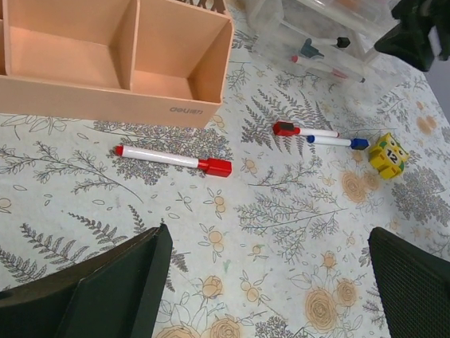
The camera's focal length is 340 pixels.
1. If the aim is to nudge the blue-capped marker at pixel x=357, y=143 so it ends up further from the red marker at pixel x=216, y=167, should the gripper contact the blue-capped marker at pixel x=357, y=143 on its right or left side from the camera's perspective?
Left.
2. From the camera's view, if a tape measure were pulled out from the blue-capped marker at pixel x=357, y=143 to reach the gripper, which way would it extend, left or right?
Left.
